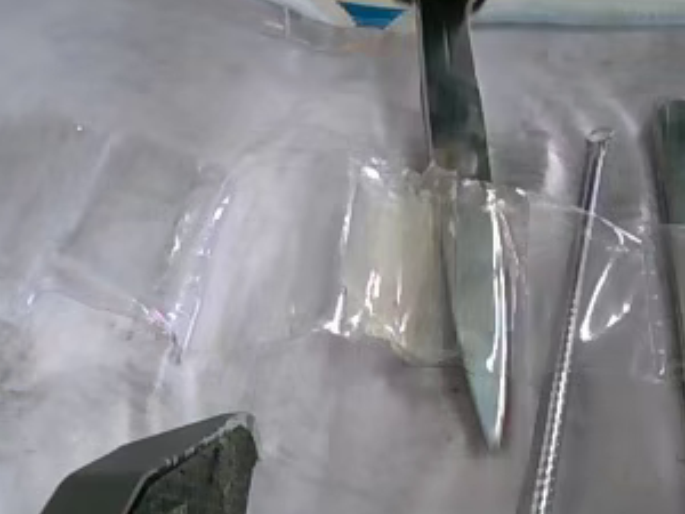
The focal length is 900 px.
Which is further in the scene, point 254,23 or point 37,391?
point 254,23

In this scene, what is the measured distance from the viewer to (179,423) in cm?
10.8

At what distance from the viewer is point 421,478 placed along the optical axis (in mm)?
98

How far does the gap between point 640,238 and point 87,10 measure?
0.337 ft

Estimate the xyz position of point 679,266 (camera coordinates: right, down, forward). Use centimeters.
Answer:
(4.5, 0.1, 11.6)

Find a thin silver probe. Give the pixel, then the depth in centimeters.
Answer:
[546,487], 9.5 centimeters

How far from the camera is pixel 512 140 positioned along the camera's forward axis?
0.136 m

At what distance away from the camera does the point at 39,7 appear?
16.5 cm

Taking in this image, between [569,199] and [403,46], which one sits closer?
[569,199]

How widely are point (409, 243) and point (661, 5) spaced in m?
0.078

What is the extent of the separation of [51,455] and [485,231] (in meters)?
0.060

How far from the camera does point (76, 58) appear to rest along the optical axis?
15.5 centimetres

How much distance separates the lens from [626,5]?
0.539 ft

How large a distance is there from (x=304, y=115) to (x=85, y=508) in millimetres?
86

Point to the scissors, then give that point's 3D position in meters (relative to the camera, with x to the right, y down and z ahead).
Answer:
(457, 145), at (0.017, -0.017, 0.136)

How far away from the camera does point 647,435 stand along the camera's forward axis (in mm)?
99

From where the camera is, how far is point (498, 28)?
0.161 metres

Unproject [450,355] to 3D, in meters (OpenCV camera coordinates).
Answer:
(0.013, 0.012, 0.109)

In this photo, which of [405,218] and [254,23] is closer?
[405,218]
